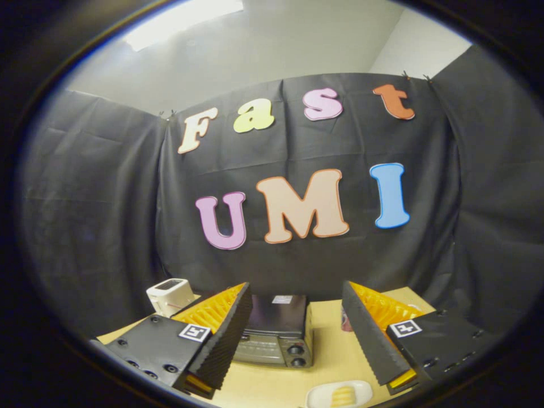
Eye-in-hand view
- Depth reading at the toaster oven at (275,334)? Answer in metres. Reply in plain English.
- Maybe 0.284 meters.
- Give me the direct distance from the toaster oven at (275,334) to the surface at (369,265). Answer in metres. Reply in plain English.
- roughly 0.557 meters
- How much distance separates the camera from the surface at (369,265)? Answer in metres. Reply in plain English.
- 0.661 meters, roughly.
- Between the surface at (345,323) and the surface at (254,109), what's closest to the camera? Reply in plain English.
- Going with the surface at (345,323).
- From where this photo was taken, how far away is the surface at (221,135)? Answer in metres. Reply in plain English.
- Close to 0.902 meters.
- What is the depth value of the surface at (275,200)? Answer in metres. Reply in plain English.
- Maybe 0.786 meters.
